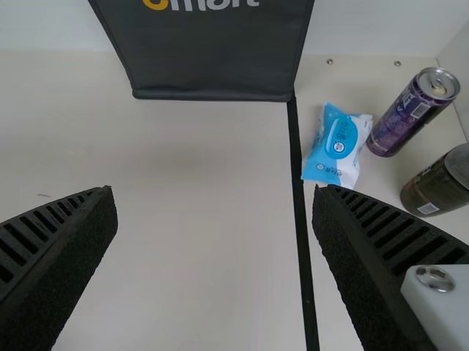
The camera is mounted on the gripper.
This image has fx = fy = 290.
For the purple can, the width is 5.4 cm.
